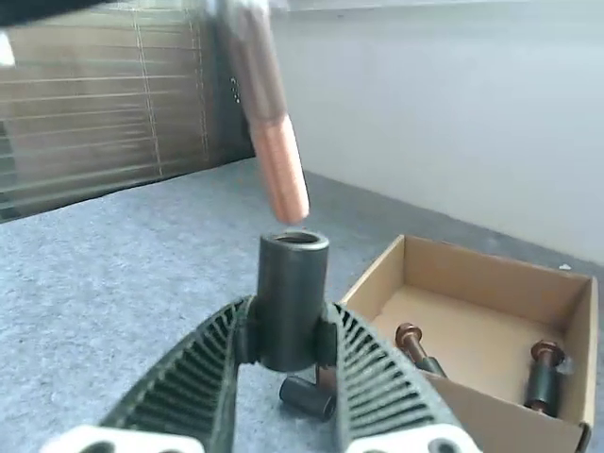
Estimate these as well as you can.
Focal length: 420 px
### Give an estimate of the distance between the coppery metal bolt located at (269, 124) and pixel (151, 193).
approx 58.7 centimetres

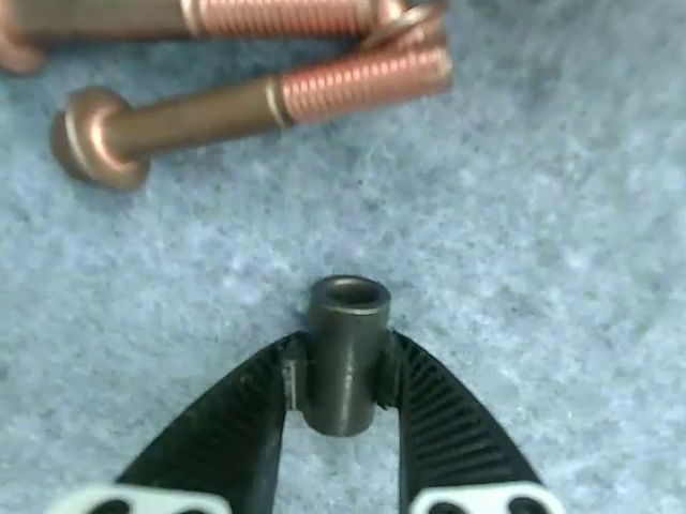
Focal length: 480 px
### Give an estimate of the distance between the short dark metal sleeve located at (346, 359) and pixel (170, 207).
approx 5.2 centimetres

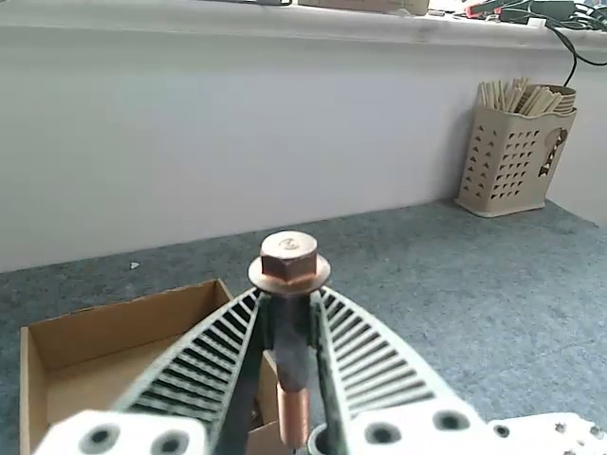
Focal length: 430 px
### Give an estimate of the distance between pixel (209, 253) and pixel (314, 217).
approx 16.3 centimetres

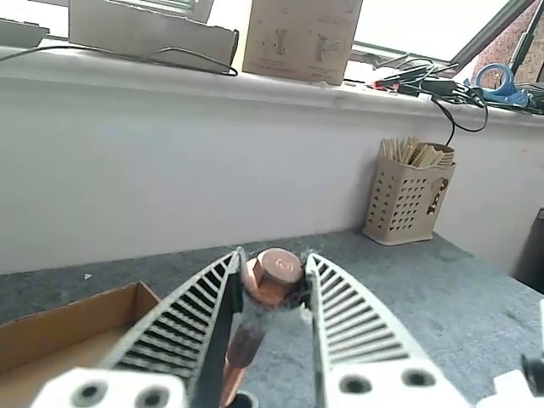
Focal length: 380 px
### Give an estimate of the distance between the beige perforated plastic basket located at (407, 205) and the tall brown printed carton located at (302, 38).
approx 34.8 centimetres

